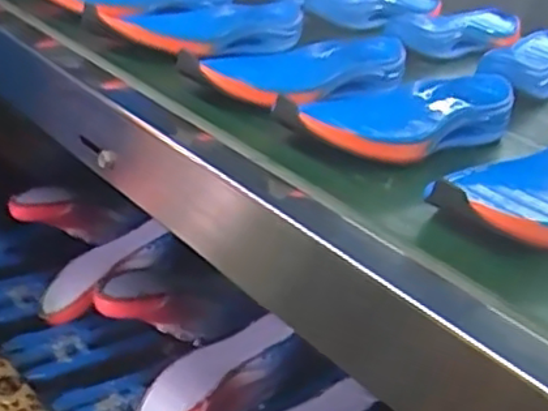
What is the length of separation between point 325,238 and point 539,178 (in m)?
0.189

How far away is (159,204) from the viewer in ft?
2.034

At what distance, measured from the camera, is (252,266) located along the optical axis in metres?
0.525

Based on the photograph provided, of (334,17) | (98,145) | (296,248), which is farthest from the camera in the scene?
(334,17)

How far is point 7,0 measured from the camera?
90.4cm

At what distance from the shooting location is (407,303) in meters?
0.421

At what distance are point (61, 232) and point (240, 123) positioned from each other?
603mm

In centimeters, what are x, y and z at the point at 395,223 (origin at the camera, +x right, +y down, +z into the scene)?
(8.3, 1.2, 49.9)

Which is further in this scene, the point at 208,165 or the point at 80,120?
the point at 80,120

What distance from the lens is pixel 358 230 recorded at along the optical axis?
48.5 centimetres

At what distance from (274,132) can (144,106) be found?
115 mm

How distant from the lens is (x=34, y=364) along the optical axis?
36.93 inches

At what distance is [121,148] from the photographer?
654mm

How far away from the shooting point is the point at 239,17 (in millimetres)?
859

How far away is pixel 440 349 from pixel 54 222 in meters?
0.841

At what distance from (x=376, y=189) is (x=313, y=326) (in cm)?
12.6

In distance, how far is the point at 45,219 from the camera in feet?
3.682

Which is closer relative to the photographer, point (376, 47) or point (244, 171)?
point (244, 171)

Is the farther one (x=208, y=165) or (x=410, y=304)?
(x=208, y=165)

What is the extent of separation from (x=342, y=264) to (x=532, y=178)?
0.615 ft

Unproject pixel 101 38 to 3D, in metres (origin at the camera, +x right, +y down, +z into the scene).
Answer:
(-0.176, -0.171, 0.779)

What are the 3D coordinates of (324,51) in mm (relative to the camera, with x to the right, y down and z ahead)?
(52, -158, 765)

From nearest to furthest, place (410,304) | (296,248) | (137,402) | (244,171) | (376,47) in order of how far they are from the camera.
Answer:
(410,304)
(296,248)
(244,171)
(376,47)
(137,402)
